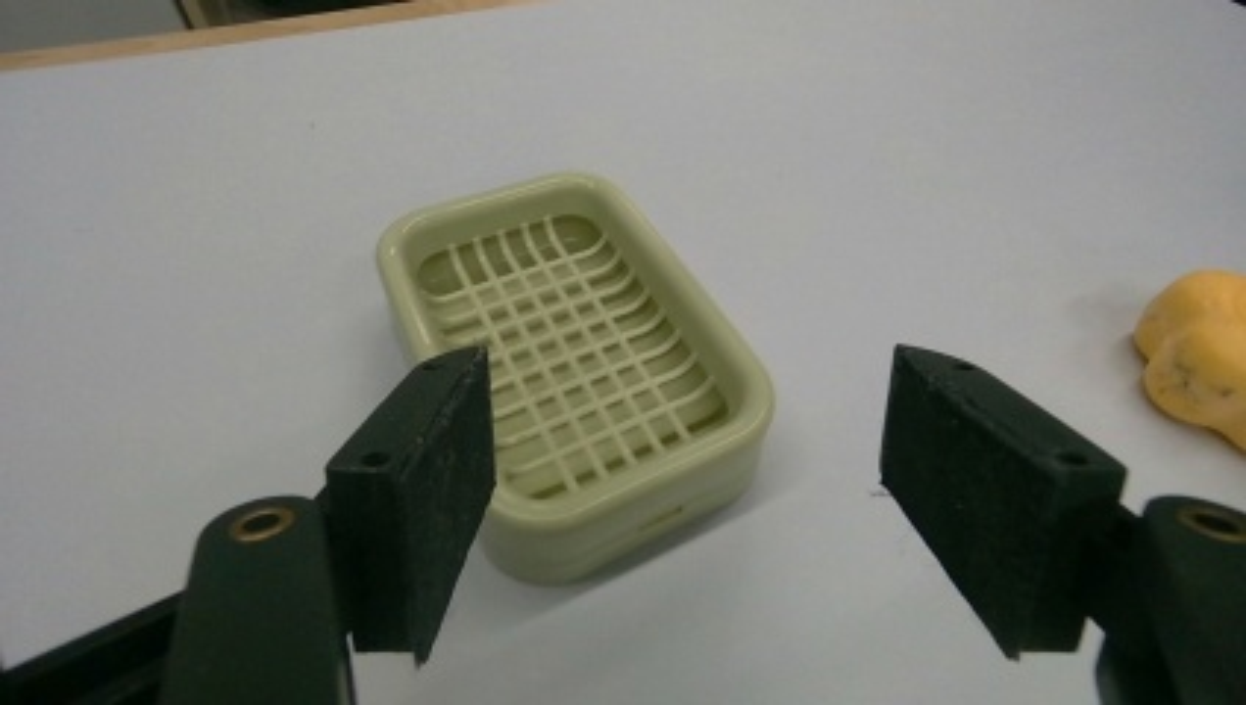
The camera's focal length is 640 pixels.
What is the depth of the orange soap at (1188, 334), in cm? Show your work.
Physical size ~ 4.9 cm
Opposite edges: (1188, 274), (1188, 424)
Size in the image = 424 - 274 = 150 px
Distance from the camera = focal length * physical size / size in the image = 640 * 4.9 / 150 = 20.9 cm
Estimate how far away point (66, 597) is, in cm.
16.0
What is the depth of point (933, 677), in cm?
15.9
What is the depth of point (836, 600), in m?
0.170
